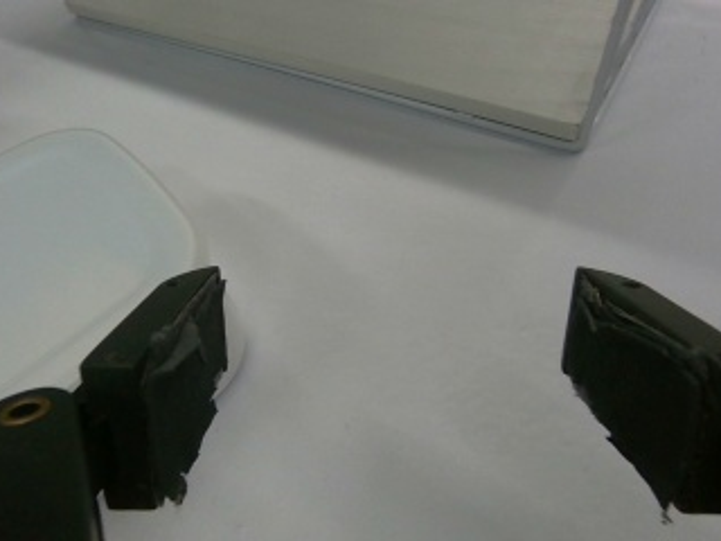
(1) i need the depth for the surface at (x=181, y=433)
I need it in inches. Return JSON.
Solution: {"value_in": 2.9}
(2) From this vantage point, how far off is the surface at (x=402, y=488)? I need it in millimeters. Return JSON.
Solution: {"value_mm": 160}
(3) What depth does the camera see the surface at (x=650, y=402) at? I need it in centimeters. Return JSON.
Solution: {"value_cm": 7.4}
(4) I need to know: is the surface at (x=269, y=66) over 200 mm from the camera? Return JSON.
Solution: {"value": true}
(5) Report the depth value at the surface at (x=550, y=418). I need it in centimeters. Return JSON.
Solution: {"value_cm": 16.7}
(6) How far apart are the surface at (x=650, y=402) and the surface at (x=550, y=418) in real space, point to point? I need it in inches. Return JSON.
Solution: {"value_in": 3.9}
